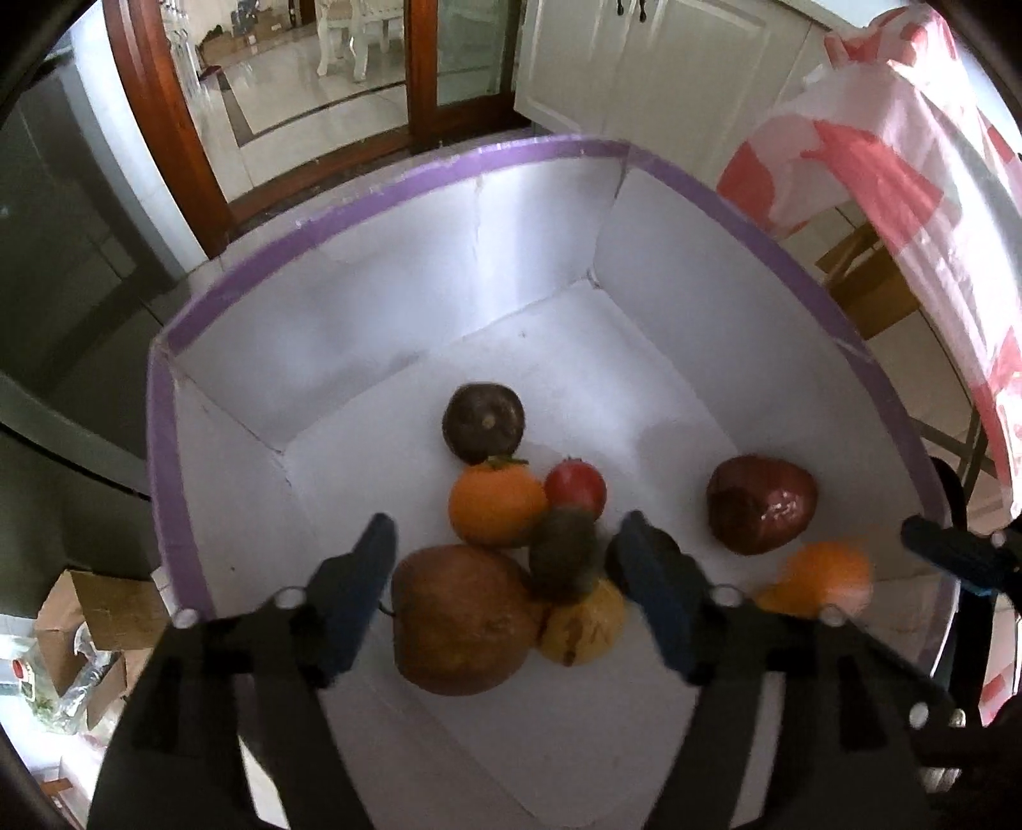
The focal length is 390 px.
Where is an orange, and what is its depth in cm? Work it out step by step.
Location: (495, 505)
Opposite edges: (448, 505), (549, 505)
Size in pixels = 549 - 448 = 101 px
Actual size ~ 4.3 cm
Distance = focal length * actual size / size in pixels = 390 * 4.3 / 101 = 16.6 cm
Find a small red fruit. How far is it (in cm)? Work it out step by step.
Location: (575, 489)
Opposite edges: (546, 477), (607, 495)
Size in pixels = sqrt((607 - 546)**2 + (495 - 477)**2) = 64 px
Actual size ~ 3.0 cm
Distance = focal length * actual size / size in pixels = 390 * 3.0 / 64 = 18.3 cm
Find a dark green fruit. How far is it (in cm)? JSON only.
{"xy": [566, 553], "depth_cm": 13.9}
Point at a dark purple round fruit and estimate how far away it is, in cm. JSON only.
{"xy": [484, 422], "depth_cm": 18.1}
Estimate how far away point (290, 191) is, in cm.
91.2
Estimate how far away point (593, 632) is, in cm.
14.2
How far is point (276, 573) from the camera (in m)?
0.121
